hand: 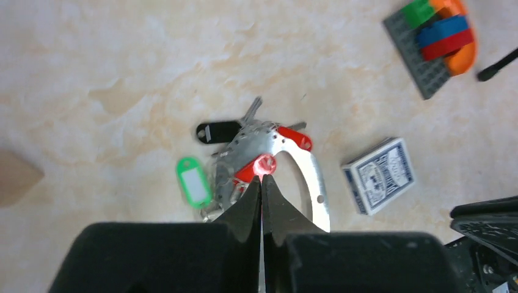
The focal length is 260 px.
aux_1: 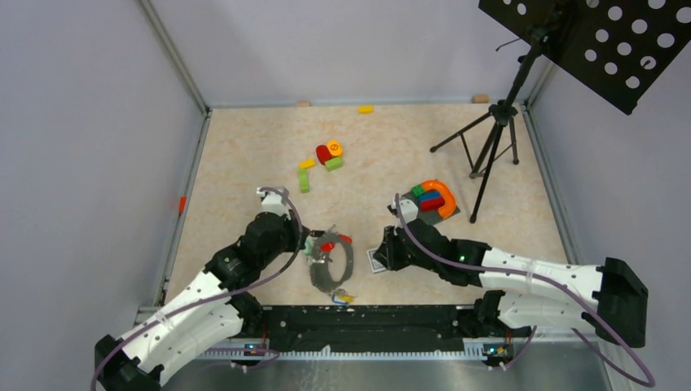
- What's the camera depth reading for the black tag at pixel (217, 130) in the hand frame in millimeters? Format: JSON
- {"result_mm": 255}
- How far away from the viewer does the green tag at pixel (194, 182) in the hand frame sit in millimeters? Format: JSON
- {"result_mm": 243}
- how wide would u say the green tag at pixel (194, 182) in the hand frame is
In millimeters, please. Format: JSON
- {"result_mm": 23}
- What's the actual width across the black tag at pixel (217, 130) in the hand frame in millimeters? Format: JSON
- {"result_mm": 21}
